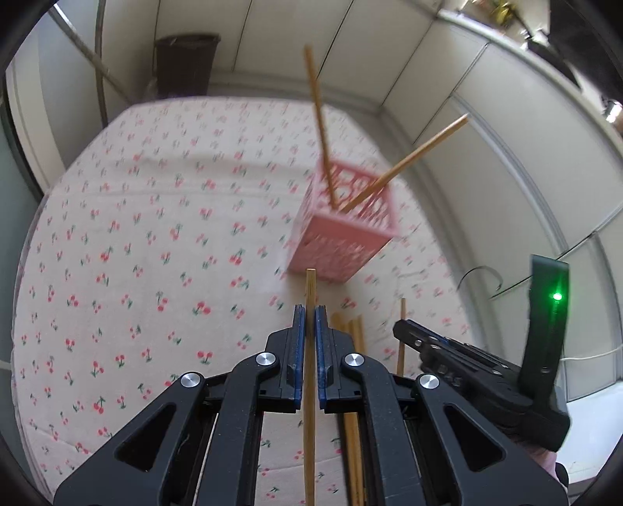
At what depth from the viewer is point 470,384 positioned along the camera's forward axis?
0.095 metres

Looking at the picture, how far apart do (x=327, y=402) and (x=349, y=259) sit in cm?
16.9

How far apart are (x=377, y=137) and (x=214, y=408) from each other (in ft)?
3.976

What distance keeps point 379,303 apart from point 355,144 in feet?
0.988

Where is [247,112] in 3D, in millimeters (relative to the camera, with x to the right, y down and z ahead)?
(-115, -254, 365)

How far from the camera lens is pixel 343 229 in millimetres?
182

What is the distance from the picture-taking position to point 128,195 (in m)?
0.227

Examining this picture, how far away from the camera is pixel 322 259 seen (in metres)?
0.227

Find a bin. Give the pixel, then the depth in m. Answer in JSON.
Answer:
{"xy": [187, 66], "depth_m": 0.548}

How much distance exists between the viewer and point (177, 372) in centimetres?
16.7

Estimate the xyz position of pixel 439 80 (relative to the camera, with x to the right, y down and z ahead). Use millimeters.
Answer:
(552, -751, 722)

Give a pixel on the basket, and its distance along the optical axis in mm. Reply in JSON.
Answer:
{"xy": [343, 238], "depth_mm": 192}

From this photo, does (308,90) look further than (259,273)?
Yes

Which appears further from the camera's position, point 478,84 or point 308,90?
point 308,90

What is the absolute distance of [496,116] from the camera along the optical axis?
0.529 meters

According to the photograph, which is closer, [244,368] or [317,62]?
[244,368]

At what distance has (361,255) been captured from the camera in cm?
21.5

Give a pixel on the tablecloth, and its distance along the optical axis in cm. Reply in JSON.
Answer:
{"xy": [136, 241], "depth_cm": 20.8}

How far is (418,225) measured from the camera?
371 millimetres

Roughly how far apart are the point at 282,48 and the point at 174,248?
1061 millimetres
